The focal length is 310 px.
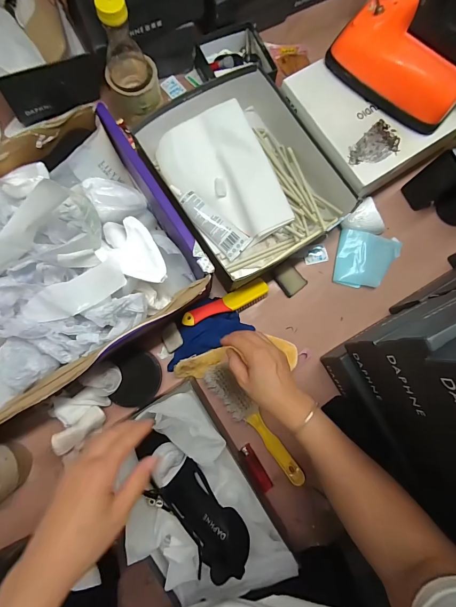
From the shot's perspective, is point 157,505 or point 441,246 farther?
point 441,246

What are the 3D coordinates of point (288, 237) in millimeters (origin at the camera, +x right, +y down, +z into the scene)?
(110, -119, 562)

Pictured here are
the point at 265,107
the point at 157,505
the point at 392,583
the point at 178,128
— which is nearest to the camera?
the point at 392,583

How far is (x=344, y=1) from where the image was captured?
0.657 meters

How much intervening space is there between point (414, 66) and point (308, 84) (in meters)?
0.152

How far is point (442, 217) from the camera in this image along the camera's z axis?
608 mm

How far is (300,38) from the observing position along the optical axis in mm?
674

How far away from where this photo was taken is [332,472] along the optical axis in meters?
0.350

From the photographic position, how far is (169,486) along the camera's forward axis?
1.534ft

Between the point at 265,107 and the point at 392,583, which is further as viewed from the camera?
the point at 265,107

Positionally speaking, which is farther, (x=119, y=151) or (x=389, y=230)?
(x=389, y=230)

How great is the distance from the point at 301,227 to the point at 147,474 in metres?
0.459

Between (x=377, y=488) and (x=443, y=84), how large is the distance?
55.2 centimetres

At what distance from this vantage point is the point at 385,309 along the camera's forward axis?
57.5 cm

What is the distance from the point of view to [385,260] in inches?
22.69

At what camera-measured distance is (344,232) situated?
22.89 inches

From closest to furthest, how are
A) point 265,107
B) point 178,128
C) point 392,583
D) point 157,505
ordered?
point 392,583 < point 157,505 < point 178,128 < point 265,107

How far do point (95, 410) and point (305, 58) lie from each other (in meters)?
0.773

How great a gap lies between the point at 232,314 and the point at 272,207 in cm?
20.1

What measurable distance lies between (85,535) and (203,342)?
0.294 meters

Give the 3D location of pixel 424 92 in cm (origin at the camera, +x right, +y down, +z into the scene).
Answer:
(29.6, -31.9, 46.7)

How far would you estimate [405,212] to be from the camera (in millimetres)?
600

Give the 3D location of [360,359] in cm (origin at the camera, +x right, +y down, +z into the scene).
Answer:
(18.5, 7.8, 43.3)
